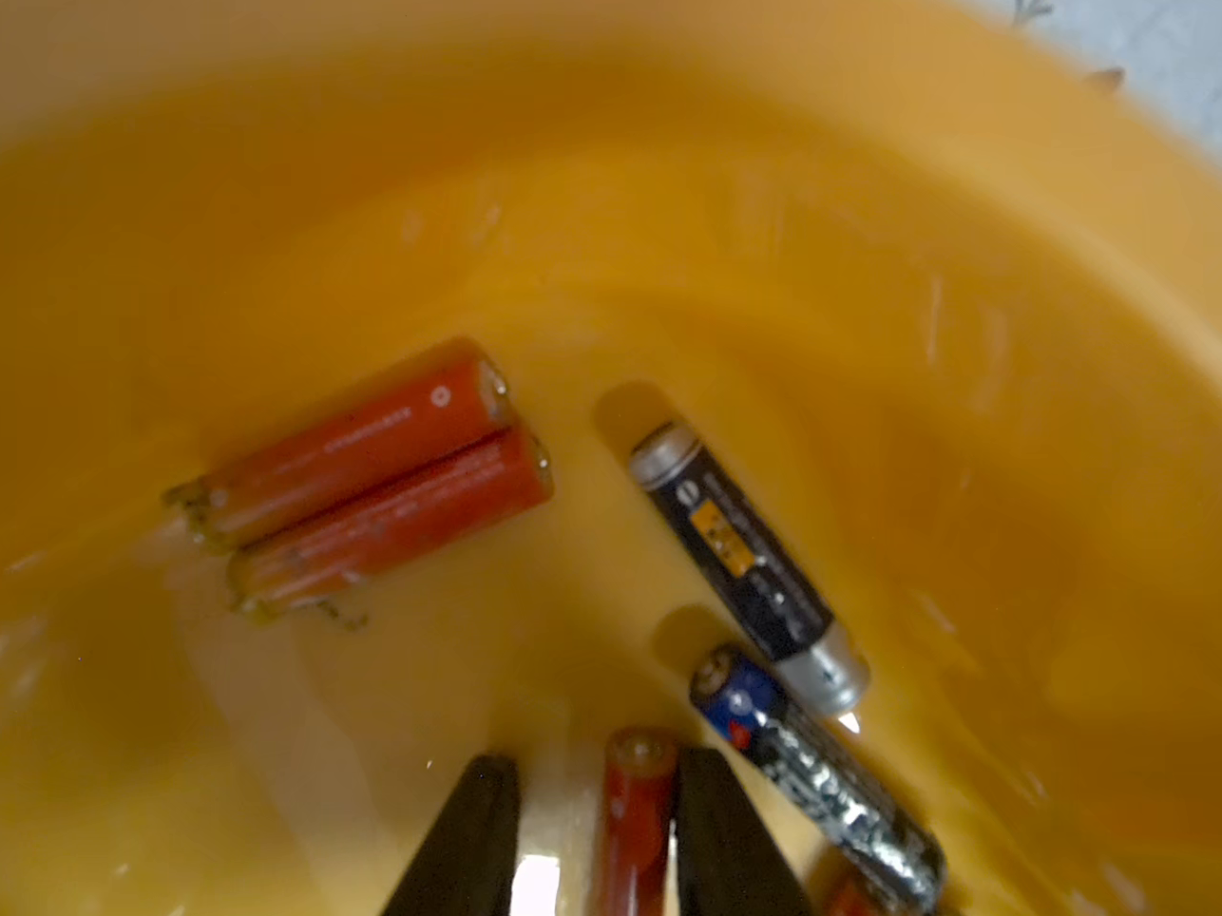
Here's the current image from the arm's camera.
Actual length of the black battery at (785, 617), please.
4.2 cm
